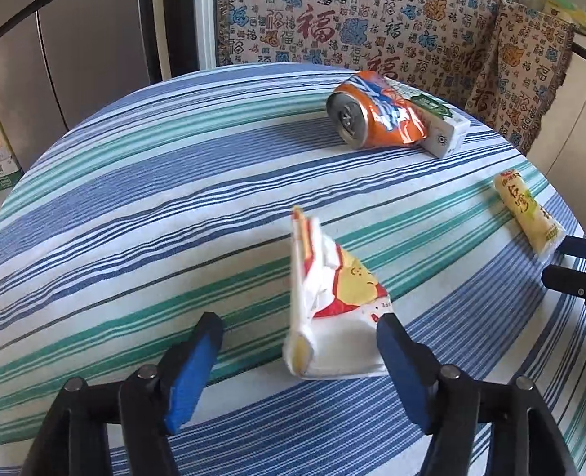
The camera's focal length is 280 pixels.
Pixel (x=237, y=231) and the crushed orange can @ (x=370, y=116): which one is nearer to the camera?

Pixel (x=237, y=231)

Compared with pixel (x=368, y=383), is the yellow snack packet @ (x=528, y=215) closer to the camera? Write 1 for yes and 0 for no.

0

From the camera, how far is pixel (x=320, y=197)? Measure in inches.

7.1 in

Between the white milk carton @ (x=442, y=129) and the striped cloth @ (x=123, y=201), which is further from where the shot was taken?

The white milk carton

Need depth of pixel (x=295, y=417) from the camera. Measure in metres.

0.099 m

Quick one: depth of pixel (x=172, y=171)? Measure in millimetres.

192 mm

